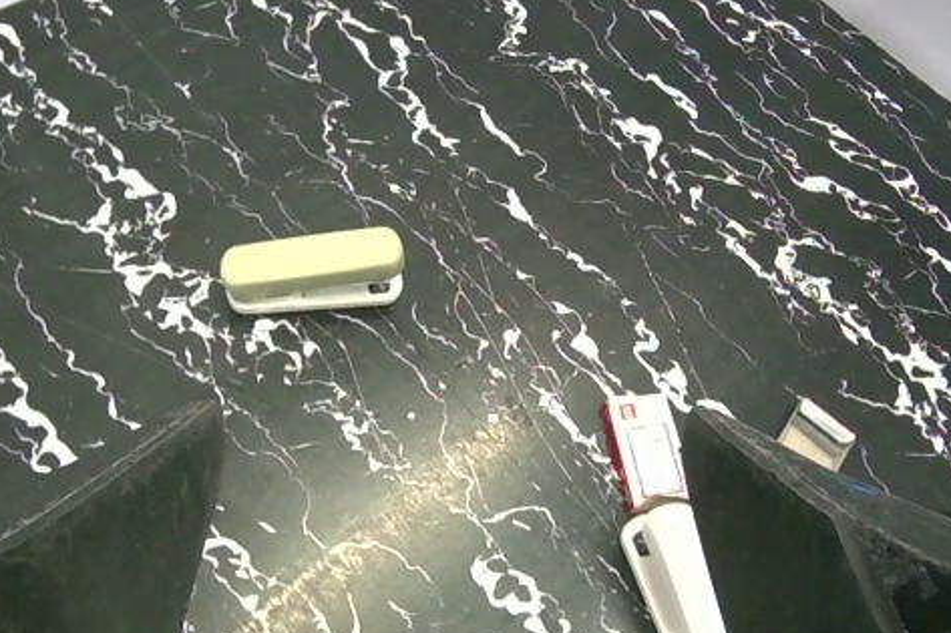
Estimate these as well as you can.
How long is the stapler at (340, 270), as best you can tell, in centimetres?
10.2
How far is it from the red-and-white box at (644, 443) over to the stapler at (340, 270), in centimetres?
20.5
